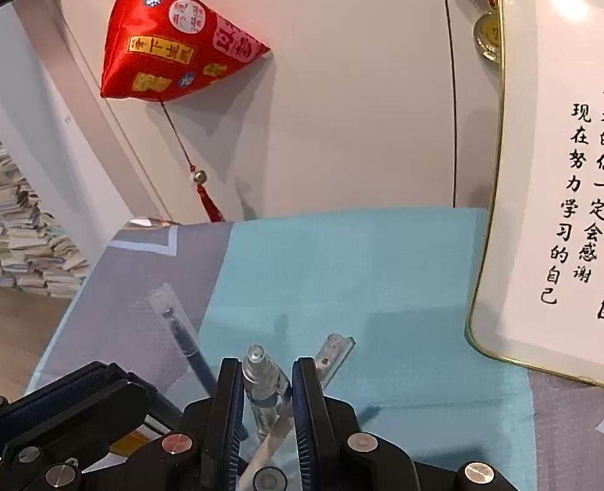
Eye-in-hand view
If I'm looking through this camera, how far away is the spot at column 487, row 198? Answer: around 0.553 m
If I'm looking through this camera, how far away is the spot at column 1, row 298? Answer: around 1.281 m
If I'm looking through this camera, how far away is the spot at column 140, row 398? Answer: around 0.114 m
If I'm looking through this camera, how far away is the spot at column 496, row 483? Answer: around 0.061 m
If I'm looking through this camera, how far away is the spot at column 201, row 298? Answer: around 0.331 m
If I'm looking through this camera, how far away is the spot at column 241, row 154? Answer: around 0.589 m
